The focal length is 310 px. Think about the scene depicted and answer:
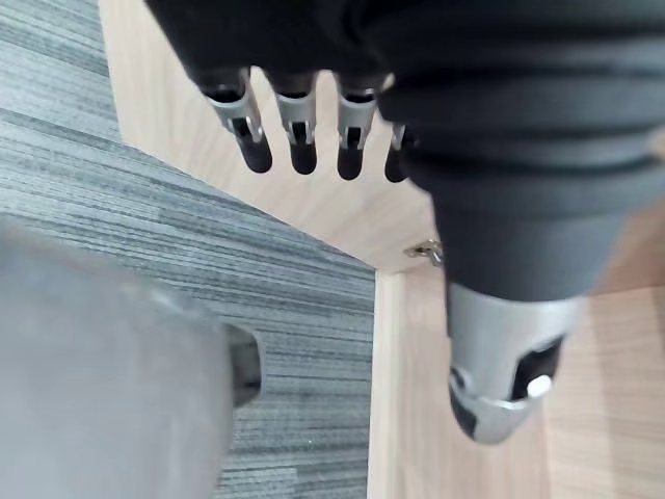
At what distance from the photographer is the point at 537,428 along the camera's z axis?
0.57 metres

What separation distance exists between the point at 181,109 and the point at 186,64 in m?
0.28

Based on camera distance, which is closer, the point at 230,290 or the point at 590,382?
the point at 230,290

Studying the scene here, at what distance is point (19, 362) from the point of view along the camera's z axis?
0.209 ft

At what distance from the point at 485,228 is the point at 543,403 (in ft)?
2.31

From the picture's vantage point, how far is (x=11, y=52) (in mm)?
406

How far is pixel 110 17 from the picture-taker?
23.1 centimetres

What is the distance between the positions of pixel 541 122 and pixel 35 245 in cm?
11.3

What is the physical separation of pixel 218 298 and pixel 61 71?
1.248 ft

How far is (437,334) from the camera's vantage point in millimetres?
527

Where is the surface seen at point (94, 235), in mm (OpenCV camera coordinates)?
(-311, -28, 397)

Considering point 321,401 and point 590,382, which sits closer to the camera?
point 321,401

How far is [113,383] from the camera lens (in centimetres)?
7.5

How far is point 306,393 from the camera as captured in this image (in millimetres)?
468

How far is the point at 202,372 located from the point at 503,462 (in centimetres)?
60.3

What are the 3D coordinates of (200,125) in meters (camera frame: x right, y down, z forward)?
(-0.141, -0.133, 0.316)

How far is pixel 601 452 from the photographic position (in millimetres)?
498

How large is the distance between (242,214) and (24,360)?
0.45 metres

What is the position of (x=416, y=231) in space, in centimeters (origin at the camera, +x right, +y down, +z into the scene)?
(9.3, -3.3, 38.7)

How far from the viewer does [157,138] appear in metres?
0.36

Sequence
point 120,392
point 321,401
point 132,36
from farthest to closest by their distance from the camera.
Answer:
point 321,401, point 132,36, point 120,392

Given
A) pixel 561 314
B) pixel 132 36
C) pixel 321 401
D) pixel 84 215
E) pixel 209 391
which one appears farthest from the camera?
pixel 321 401
